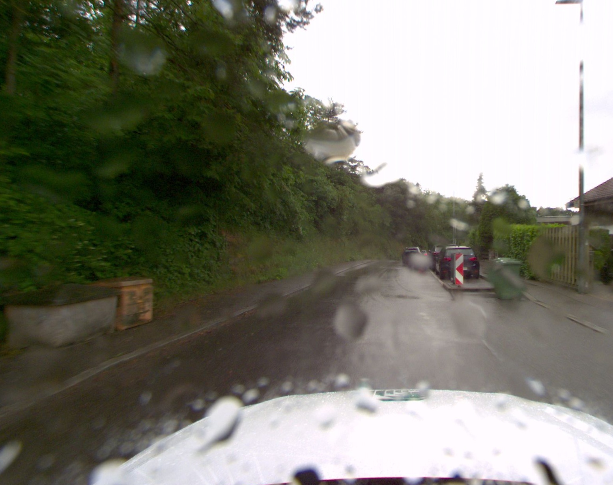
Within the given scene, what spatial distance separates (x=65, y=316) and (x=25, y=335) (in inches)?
21.5

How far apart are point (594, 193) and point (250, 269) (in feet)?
71.4

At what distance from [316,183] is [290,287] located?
12.9 meters

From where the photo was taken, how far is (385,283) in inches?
589

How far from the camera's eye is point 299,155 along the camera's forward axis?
941 centimetres

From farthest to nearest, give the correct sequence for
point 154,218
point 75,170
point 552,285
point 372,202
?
point 372,202 > point 552,285 > point 154,218 > point 75,170

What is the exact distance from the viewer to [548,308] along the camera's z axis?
7.99 meters

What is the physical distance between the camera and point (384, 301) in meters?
10.1

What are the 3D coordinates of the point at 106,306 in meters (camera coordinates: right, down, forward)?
(-3.06, 1.01, 6.94)

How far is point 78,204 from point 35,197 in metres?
1.03

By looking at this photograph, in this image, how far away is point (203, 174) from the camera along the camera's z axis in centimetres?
1007

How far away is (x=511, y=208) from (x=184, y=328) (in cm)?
1872

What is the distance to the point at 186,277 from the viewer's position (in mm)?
11381

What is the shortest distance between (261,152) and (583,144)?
8290 millimetres

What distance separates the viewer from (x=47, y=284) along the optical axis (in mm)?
7260

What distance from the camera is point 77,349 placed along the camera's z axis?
6284 millimetres

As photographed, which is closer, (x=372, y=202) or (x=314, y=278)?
(x=314, y=278)

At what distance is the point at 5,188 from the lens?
6.84m

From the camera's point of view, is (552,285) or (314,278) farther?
(314,278)

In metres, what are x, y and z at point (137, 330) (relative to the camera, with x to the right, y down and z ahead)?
(-2.79, 1.50, 7.40)

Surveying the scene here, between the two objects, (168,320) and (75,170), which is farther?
(75,170)

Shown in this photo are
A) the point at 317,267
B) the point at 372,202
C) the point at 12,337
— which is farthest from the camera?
the point at 372,202

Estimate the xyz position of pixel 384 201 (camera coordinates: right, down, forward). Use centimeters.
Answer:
(1505, -771, 7124)
